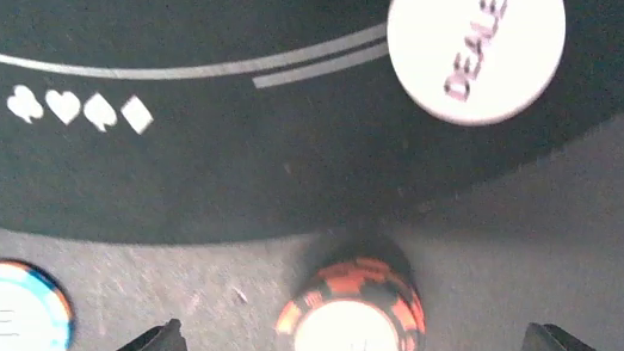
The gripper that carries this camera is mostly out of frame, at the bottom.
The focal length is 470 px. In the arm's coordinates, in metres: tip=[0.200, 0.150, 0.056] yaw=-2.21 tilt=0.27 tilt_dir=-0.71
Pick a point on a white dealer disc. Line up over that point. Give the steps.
White dealer disc: pixel (477, 13)
Spot straight below the gripper: (351, 293)
Error right in the picture ≈ 0.034 m
Error up in the picture ≈ 0.073 m
Picture right, in the arm's axes = (cos(yaw), sin(yaw)) = (cos(-2.21), sin(-2.21)) = (-0.597, -0.803)
Picture up, in the arm's axes = (-sin(yaw), cos(yaw)) = (0.803, -0.597)
Move = error right × picture right + error up × picture up = 0.034 × (-0.597, -0.803) + 0.073 × (0.803, -0.597) = (0.038, -0.071) m
Goal = tip + move = (0.200, 0.150) + (0.038, -0.071) = (0.238, 0.079) m
Length of the move = √(0.038² + (-0.071)²) = 0.081 m
Lined up before the move (within 0.02 m)? 0.081 ≥ 0.02, so no
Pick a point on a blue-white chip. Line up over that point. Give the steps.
Blue-white chip: pixel (18, 316)
Spot straight below the gripper: (351, 293)
Error right in the picture ≈ -0.104 m
Error up in the picture ≈ -0.015 m
Picture right, in the arm's axes = (cos(yaw), sin(yaw)) = (cos(-2.21), sin(-2.21)) = (-0.597, -0.803)
Picture up, in the arm's axes = (-sin(yaw), cos(yaw)) = (0.803, -0.597)
Move = error right × picture right + error up × picture up = -0.104 × (-0.597, -0.803) + (-0.015) × (0.803, -0.597) = (0.050, 0.092) m
Goal = tip + move = (0.200, 0.150) + (0.050, 0.092) = (0.250, 0.242) m
Length of the move = √(0.050² + 0.092²) = 0.105 m
Lined up before the move (within 0.02 m)? 0.105 ≥ 0.02, so no
